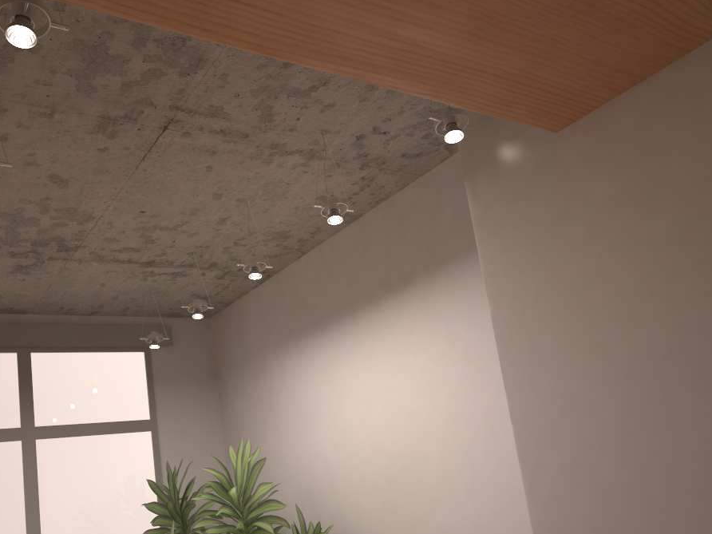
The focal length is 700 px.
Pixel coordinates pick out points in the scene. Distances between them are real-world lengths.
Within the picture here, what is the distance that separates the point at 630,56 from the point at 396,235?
231 cm

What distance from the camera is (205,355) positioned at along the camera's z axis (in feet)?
20.7

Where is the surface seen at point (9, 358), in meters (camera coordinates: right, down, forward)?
(-2.69, 0.71, 5.34)

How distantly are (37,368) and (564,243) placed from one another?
4458 mm

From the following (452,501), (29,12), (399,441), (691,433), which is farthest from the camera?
(399,441)

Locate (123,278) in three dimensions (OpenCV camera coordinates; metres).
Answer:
(-1.69, 0.09, 5.10)

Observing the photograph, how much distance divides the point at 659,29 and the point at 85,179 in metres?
2.71

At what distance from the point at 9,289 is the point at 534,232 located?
3.89 m

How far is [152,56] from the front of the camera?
9.15 feet

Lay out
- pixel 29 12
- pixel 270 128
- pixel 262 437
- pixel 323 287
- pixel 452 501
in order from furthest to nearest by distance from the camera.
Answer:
1. pixel 262 437
2. pixel 323 287
3. pixel 452 501
4. pixel 270 128
5. pixel 29 12

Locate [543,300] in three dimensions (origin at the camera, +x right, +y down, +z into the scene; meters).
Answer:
(0.67, 0.12, 2.55)

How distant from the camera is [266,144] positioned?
3.57m

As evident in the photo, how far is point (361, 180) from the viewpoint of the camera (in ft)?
13.6

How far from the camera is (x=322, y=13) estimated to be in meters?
1.76

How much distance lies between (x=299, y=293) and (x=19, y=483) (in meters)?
2.54

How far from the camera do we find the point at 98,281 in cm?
507

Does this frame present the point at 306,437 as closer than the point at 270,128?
No

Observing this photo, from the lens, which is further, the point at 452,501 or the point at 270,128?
the point at 452,501

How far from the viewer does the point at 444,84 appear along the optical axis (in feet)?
7.04

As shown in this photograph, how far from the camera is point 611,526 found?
2.25 metres

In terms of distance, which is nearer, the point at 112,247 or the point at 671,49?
the point at 671,49

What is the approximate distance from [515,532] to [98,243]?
2999 mm

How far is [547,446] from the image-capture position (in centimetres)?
248
